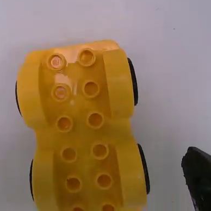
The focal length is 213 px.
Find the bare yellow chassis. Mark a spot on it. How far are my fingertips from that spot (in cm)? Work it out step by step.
Where the fingertips would meet: pixel (81, 159), depth ≈ 9.5 cm
Bare yellow chassis: pixel (82, 135), depth ≈ 10.8 cm
Ahead = object depth - fingertip depth = 10.8 - 9.5 = 1.3 cm
Right of the fingertips ≈ 0.1 cm
Down from the fingertips ≈ -0.8 cm
Total distance = sqrt(ahead^2 + right^2 + down^2) = sqrt(1.3^2 + 0.1^2 + (-0.8)^2) = 1.5 cm
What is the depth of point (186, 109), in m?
0.129
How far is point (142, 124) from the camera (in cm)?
13.1
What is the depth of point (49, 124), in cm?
10.7
